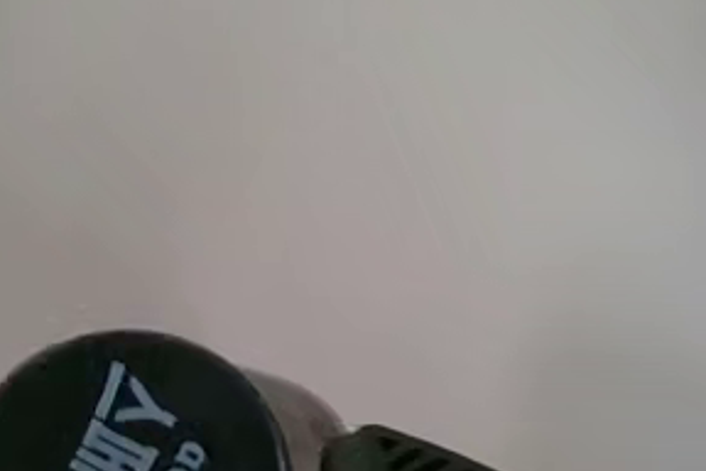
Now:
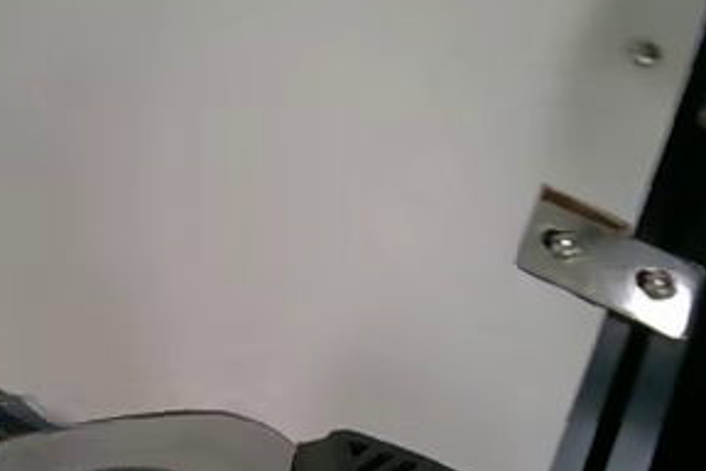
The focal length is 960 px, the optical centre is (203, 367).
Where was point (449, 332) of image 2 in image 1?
[665, 295]
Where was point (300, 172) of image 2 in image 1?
[452, 130]
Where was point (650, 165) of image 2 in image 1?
out of view
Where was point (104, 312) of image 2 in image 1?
[245, 322]
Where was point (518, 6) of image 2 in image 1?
out of view
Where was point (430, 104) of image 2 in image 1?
[592, 31]
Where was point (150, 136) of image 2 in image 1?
[269, 110]
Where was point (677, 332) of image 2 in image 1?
out of view
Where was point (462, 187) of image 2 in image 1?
[648, 122]
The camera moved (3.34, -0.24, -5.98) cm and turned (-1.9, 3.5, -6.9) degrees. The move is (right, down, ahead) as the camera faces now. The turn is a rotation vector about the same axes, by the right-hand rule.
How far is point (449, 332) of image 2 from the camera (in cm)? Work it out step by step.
Same point in image 1: (665, 295)
Lens distortion: small
With the camera's turn undone = (665, 295) rotated by (1.9, -3.5, 6.9) degrees = (603, 317)
Disparity in x = 603 - 449 = 154 px
Pixels from centre = 603 - 203 = 400 px
Depth = (focal length × move right - pixels from centre × move ahead) / disparity = (960 × 3.34 - 400 × (-5.98)) / 154 = (3206.4 - (-2392)) / 154 = 5598.4 / 154 = 36.4 cm
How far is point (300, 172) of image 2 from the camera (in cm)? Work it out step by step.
Same point in image 1: (452, 130)
Lens distortion: small
With the camera's turn undone = (452, 130) rotated by (1.9, -3.5, 6.9) degrees = (420, 128)
Disparity in x = 420 - 300 = 120 px
Pixels from centre = 420 - 203 = 217 px
Depth = (focal length × move right - pixels from centre × move ahead) / disparity = (960 × 3.34 - 217 × (-5.98)) / 120 = (3206.4 - (-1297.66)) / 120 = 4504.06 / 120 = 37.5 cm
